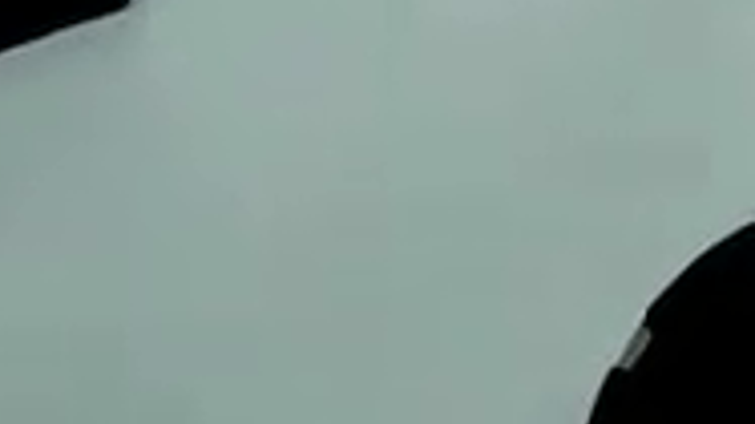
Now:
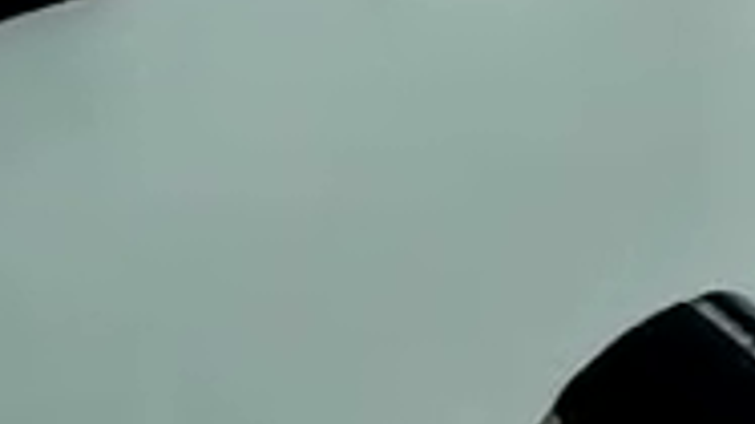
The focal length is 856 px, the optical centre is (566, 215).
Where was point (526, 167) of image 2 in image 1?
[570, 148]
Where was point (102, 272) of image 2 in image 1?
[161, 263]
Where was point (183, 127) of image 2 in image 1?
[230, 127]
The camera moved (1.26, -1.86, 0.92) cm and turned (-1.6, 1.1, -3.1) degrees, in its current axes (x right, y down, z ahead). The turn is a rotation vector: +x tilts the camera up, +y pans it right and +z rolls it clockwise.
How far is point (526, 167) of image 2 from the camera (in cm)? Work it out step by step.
In image 1: (570, 148)
Lens distortion: small
Corrected for the turn = (570, 148) rotated by (1.6, -1.1, 3.1) degrees = (558, 124)
Shift in y = 124 - 167 = -43 px
Pixels from centre = 124 - 215 = -91 px
Depth = (focal length * move down - pixels from centre * move ahead) / shift = (856 * (-1.86) - (-91) * 0.92) / (-43) = (-1592.16 - (-83.72)) / (-43) = -1508.44 / (-43) = 35.1 cm
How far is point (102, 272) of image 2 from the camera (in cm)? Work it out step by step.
In image 1: (161, 263)
Lens distortion: too large to triangulate
Depth by eye: about 26.8 cm
